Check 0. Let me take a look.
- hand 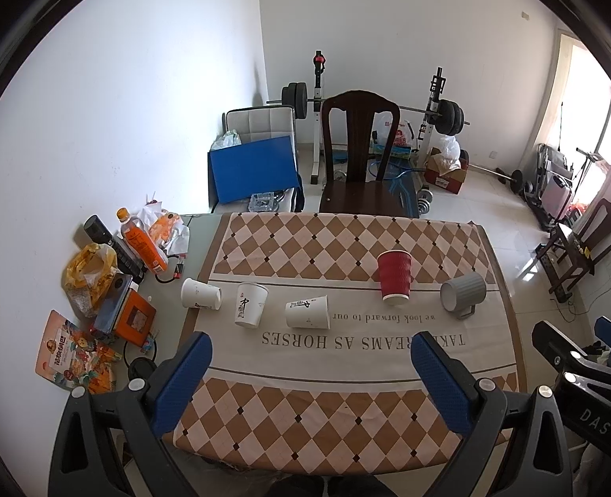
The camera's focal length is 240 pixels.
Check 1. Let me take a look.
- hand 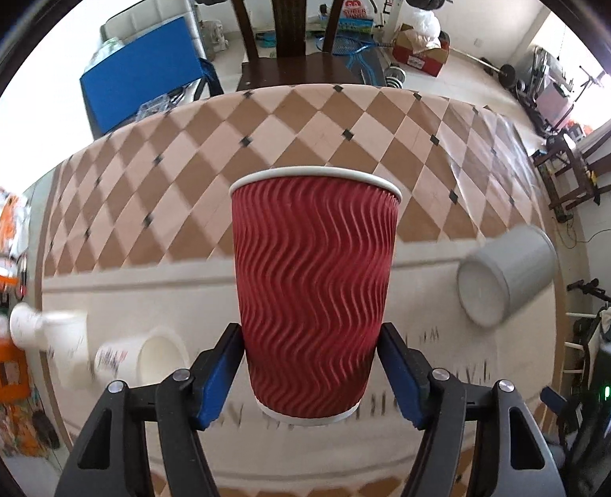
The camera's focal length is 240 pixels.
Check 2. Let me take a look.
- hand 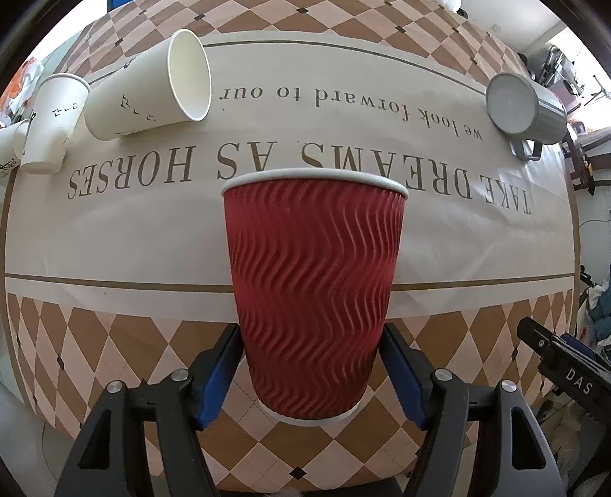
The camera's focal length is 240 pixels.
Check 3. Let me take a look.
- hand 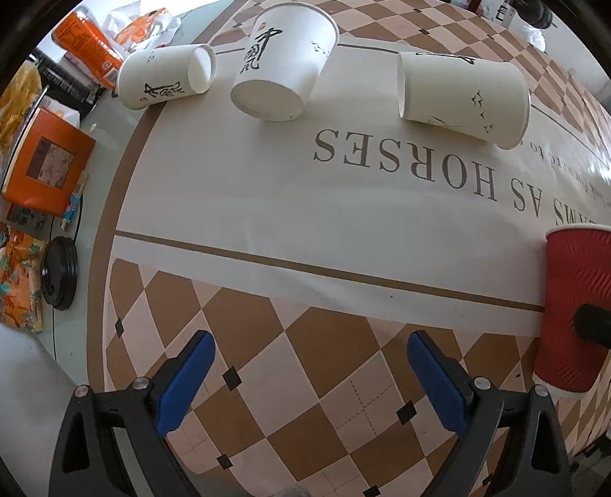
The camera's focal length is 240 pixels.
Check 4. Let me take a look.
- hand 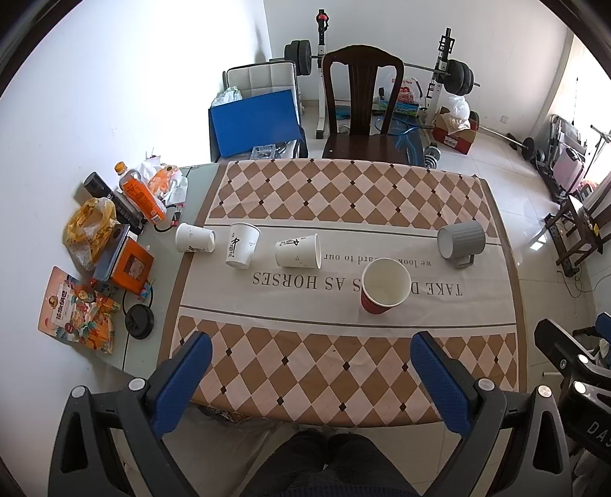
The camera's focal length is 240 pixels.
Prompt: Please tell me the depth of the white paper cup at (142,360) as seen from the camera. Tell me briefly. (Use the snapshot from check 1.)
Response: It's 14.8 centimetres away.

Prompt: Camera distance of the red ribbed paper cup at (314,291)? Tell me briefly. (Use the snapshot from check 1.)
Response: 7.9 centimetres, roughly.

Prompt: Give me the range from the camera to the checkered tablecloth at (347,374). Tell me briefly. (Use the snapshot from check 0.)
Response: About 45.4 centimetres.

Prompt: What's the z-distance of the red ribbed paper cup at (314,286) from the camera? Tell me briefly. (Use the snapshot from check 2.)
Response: Close to 7.9 centimetres.

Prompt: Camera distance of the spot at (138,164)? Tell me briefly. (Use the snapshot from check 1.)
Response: The spot at (138,164) sits about 26.0 centimetres away.

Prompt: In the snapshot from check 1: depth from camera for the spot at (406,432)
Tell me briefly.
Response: About 19.0 centimetres.

